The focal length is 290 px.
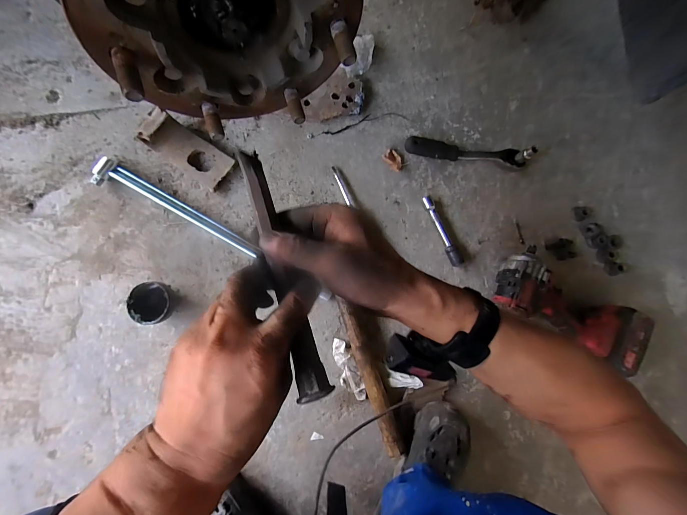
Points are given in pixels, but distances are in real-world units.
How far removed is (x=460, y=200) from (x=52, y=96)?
81.0 cm

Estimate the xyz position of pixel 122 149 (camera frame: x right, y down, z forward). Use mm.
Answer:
(-417, -204, 556)

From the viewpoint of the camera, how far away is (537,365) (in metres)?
0.25

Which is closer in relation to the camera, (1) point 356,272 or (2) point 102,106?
(1) point 356,272

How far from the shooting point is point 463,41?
0.64m

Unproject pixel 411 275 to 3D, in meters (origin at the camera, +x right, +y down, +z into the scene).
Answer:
(0.053, 0.014, 0.228)

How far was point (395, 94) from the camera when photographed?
0.61 meters

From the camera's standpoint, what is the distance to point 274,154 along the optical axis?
0.58 meters

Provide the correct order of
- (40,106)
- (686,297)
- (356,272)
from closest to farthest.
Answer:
(356,272), (40,106), (686,297)

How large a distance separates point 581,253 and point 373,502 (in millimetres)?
624

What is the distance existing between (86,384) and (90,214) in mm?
299

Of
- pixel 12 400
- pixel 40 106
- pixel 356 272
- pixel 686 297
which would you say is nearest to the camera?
pixel 356 272

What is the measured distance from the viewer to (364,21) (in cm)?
62.7

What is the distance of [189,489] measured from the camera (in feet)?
0.55

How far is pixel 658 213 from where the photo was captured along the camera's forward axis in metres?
0.61

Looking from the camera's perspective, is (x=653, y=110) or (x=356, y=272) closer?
(x=356, y=272)

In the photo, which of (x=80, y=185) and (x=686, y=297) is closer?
(x=80, y=185)

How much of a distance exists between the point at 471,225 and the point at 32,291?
815mm

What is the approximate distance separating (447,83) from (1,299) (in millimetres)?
929

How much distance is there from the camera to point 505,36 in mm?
636

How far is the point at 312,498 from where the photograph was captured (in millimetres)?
512

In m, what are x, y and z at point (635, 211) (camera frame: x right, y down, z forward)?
(0.635, -0.101, 0.638)

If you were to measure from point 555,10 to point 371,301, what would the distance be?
0.83 meters
